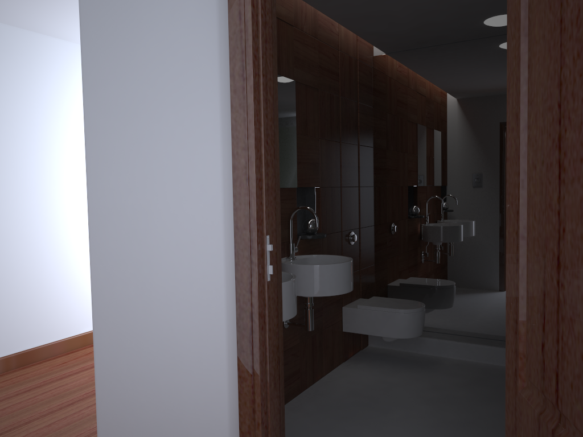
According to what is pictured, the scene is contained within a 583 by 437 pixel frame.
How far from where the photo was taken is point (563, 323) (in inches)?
33.3

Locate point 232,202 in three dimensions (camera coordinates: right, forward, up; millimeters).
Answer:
(-183, 1572, 51)

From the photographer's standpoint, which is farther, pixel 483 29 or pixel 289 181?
pixel 483 29

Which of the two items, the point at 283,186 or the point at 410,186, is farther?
the point at 410,186

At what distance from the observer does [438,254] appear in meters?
3.88

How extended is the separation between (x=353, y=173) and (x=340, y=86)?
64cm

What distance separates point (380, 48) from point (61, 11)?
7.41 ft

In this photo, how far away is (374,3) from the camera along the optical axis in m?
2.92

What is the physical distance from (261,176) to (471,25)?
2.54 m

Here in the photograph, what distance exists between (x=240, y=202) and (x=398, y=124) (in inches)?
109

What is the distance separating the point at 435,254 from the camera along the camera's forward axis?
389 cm

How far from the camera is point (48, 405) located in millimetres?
3009

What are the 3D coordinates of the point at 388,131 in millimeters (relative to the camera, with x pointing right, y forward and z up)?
(772, 4017, 691)

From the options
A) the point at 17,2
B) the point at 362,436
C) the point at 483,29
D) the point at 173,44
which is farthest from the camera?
the point at 483,29

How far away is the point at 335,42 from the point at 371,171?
1066 millimetres

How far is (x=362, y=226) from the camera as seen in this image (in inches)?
154

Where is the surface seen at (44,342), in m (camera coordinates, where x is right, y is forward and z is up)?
(-1.89, 3.87, -0.95)

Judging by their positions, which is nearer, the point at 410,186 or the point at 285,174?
the point at 285,174

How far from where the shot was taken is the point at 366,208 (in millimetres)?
3978

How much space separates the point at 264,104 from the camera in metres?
1.48

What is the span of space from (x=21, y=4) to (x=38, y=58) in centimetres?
63

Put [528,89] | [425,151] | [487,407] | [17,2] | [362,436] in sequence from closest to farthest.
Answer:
1. [528,89]
2. [362,436]
3. [487,407]
4. [17,2]
5. [425,151]

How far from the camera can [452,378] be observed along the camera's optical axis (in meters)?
3.32
